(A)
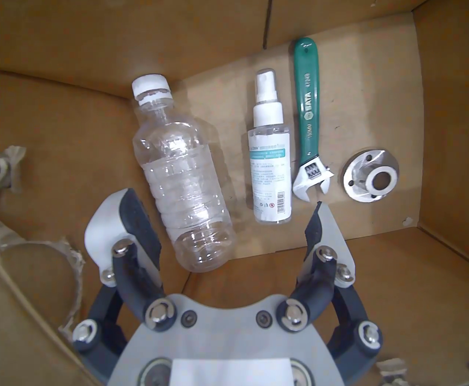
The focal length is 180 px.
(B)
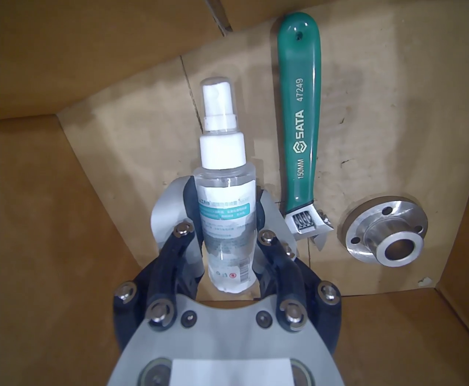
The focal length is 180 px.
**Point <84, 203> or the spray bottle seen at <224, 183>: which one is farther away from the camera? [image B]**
Point <84, 203>, by depth.

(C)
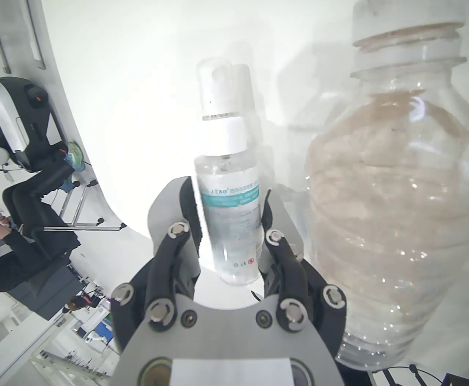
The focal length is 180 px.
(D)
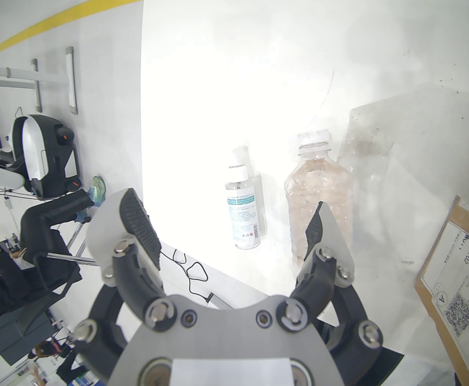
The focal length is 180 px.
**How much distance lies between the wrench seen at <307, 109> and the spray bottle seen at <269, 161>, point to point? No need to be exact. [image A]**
Around 2 in, point to point.

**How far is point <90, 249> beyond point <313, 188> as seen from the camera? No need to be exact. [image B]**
1 in.

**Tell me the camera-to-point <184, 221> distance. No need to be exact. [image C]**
Roughly 4 in.

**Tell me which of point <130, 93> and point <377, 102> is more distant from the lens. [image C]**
I'd go with point <130, 93>.

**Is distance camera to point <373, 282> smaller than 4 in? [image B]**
No.

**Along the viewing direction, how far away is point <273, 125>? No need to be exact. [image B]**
Somewhere near 4 in.

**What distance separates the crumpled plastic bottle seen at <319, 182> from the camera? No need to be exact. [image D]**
Roughly 7 in from the viewpoint.

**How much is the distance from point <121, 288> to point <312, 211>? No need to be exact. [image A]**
Approximately 8 in.

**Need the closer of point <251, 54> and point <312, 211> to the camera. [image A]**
I'd say point <251, 54>.

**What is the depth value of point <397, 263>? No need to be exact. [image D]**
About 8 in from the camera.

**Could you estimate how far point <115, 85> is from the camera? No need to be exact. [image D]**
I'd estimate 43 in.

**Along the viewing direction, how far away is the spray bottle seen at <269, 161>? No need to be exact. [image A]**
Looks like 6 in.

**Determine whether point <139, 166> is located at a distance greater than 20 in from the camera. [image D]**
Yes.

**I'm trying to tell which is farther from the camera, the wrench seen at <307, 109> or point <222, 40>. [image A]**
My answer is the wrench seen at <307, 109>.

